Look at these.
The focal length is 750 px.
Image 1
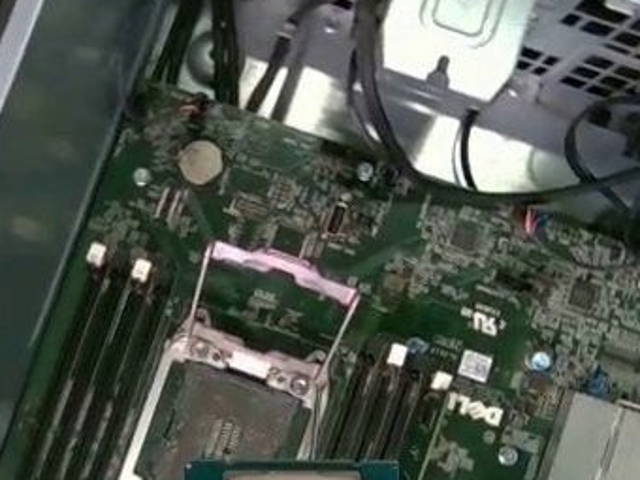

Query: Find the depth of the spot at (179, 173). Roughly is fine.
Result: Around 34 centimeters
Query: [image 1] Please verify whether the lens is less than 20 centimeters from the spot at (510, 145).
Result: No
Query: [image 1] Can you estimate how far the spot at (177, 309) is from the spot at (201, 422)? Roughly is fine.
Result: Around 5 centimeters
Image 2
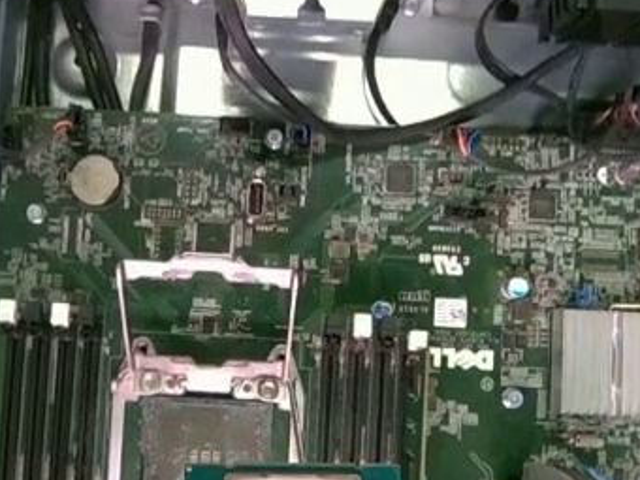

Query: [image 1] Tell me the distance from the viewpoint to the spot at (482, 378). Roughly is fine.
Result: Around 34 centimeters
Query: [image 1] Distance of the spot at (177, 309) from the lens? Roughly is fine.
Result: Around 33 centimeters
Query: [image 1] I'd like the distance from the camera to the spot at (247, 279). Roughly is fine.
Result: Around 33 centimeters
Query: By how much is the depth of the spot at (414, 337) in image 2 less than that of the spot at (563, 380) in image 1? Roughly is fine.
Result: 6 centimeters
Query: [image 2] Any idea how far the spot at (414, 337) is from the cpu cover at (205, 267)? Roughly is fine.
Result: Around 8 centimeters
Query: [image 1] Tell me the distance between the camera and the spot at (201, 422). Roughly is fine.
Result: Around 32 centimeters
